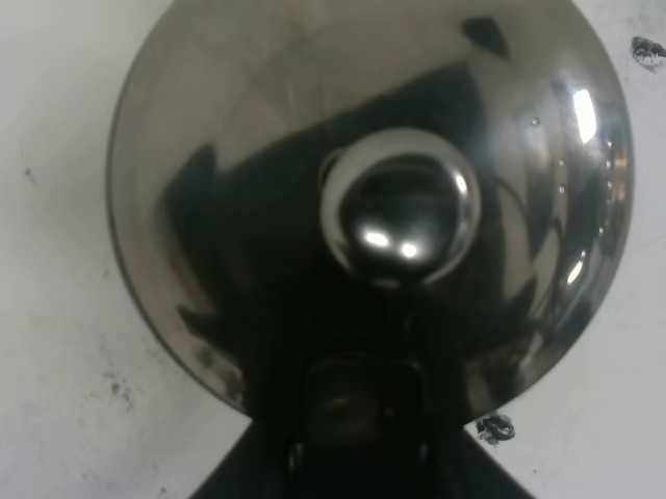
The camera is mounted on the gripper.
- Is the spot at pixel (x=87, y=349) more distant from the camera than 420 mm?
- No
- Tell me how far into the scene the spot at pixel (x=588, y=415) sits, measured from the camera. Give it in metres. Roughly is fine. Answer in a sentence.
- The depth of the spot at pixel (x=588, y=415) is 0.19 m.
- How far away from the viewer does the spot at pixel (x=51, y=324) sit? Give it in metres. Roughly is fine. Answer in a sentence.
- The estimated depth of the spot at pixel (x=51, y=324) from the camera is 0.19 m.
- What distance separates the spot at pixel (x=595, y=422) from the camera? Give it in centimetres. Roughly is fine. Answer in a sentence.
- From the viewpoint of this photo, the spot at pixel (x=595, y=422) is 19 cm away.
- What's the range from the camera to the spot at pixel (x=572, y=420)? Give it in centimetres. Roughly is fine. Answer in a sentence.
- In this image, the depth of the spot at pixel (x=572, y=420) is roughly 19 cm.
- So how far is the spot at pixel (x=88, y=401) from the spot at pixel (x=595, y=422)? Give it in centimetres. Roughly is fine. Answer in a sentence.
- In the real scene, the spot at pixel (x=88, y=401) and the spot at pixel (x=595, y=422) are separated by 15 cm, point to point.
